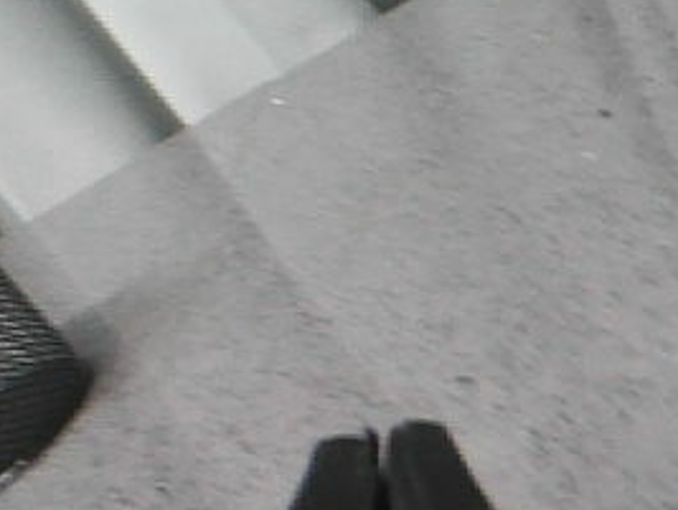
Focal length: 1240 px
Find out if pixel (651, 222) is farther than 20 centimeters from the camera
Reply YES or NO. YES
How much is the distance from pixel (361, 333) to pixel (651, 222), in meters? roughly 0.096 meters
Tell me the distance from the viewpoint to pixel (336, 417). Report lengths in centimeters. roughly 34.5 centimeters
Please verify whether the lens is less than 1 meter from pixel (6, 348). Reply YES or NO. YES
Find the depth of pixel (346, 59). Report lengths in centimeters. roughly 61.5 centimeters
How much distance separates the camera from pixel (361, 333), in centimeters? roughly 37.7 centimeters
